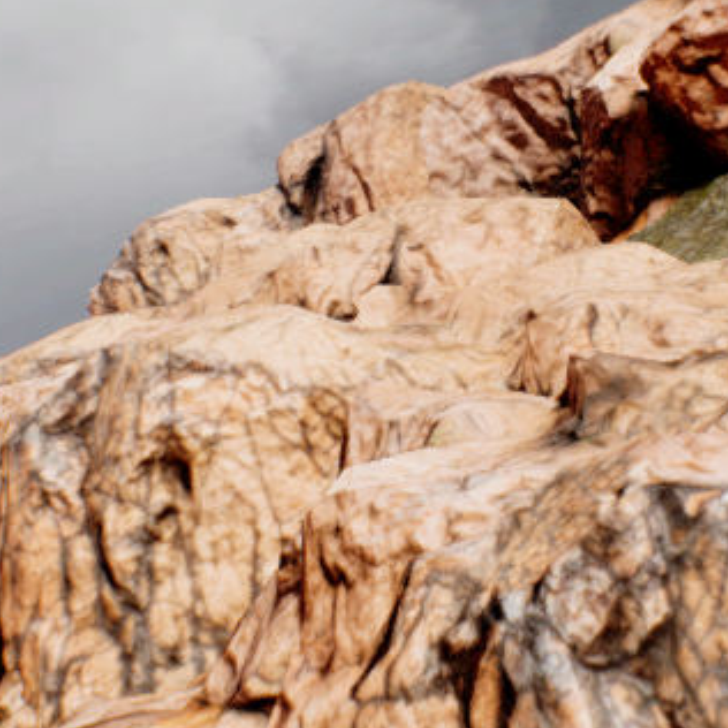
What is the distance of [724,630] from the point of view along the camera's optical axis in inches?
397

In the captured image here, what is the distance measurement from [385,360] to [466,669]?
65.5 feet

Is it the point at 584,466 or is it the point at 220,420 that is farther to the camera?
the point at 220,420

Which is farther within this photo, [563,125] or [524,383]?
[563,125]

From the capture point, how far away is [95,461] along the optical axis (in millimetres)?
32365

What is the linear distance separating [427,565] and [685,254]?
32478 mm

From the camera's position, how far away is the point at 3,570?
32997 millimetres

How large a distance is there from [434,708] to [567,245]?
35.4 metres

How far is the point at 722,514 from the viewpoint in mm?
10511

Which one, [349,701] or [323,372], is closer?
[349,701]

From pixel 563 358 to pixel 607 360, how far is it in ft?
11.1

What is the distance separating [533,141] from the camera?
7181cm

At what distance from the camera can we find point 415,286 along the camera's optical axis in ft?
153

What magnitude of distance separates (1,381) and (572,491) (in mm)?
40585

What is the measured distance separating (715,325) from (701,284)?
4043 millimetres

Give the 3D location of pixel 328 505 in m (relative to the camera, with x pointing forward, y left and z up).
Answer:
(16.80, 0.64, -2.86)

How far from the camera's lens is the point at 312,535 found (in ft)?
56.1

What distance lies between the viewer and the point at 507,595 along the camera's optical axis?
1210cm

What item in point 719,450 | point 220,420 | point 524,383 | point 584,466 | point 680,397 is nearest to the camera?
point 719,450

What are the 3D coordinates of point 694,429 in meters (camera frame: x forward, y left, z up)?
(17.89, -8.22, -1.58)

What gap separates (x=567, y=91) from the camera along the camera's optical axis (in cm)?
6703

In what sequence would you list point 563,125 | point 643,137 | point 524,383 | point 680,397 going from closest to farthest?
point 680,397 → point 524,383 → point 643,137 → point 563,125

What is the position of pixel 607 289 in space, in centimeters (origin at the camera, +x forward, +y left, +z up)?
(2996, -1029, 319)
